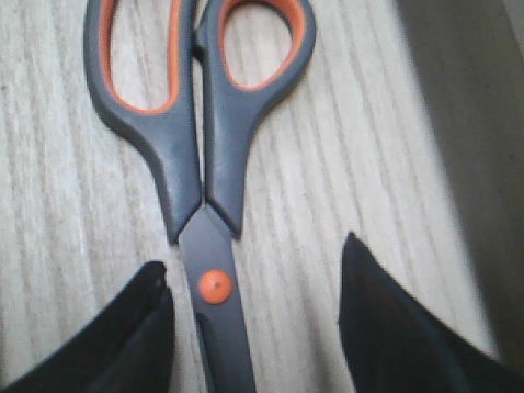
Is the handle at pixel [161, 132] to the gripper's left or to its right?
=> Left, judging by the image.
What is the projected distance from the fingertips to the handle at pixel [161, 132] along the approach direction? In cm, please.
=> Estimated 6.4 centimeters.
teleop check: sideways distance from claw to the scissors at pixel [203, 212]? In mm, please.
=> Something like 18 millimeters left.
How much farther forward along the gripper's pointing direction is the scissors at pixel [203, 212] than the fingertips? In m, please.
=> 0.054 meters or so.
